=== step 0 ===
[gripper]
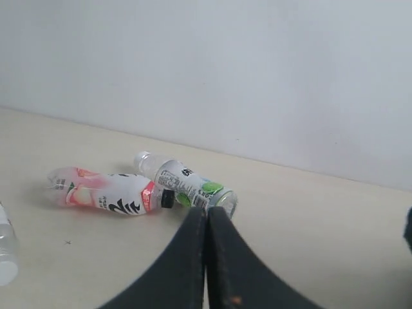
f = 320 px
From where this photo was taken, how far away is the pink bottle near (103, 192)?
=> ~20.1 inches
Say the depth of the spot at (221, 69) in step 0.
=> ~27.2 inches
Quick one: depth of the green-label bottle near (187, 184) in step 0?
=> ~21.1 inches
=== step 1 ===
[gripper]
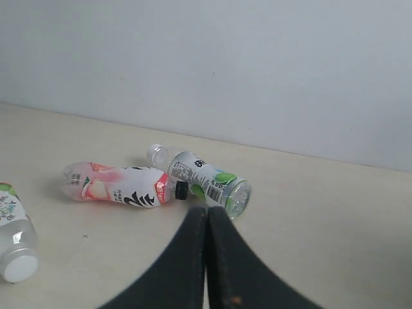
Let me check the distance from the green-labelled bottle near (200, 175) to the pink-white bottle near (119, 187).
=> ~5.2 inches
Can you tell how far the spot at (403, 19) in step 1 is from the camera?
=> ~22.1 inches
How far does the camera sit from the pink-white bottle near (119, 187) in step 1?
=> ~20.2 inches
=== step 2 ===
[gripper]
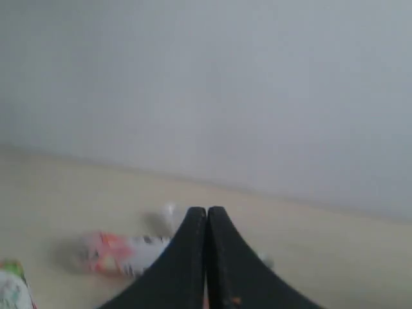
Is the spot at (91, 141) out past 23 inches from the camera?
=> Yes
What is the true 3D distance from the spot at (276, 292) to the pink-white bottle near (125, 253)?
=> ~18.2 inches
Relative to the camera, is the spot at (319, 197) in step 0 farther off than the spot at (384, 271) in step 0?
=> Yes
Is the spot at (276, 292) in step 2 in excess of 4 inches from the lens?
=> No
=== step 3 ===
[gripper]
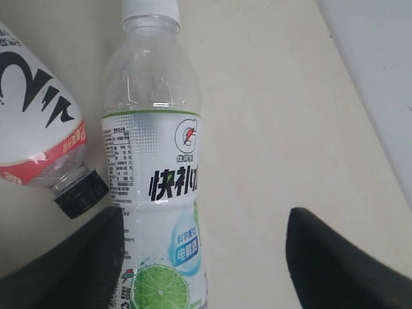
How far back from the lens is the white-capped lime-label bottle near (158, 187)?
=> ~7.7 inches
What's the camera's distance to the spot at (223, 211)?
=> ~10.7 inches
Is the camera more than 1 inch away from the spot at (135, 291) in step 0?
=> Yes
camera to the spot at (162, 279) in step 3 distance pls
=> ~7.4 inches
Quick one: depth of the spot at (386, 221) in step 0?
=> ~23.4 inches
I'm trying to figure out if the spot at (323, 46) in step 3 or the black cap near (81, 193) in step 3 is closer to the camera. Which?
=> The black cap near (81, 193) in step 3
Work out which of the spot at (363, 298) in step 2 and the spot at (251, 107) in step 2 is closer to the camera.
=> The spot at (363, 298) in step 2
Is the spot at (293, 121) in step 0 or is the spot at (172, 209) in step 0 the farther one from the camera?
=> The spot at (293, 121) in step 0
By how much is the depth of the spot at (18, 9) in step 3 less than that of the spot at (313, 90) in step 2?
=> 13.8 inches
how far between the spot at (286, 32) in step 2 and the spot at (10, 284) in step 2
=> ~22.4 inches
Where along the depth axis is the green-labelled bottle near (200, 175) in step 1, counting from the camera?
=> ~21.1 inches
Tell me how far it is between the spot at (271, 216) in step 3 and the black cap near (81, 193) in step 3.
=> ~6.5 inches
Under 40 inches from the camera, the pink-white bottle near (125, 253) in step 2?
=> Yes
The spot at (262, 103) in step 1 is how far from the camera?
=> ~27.9 inches
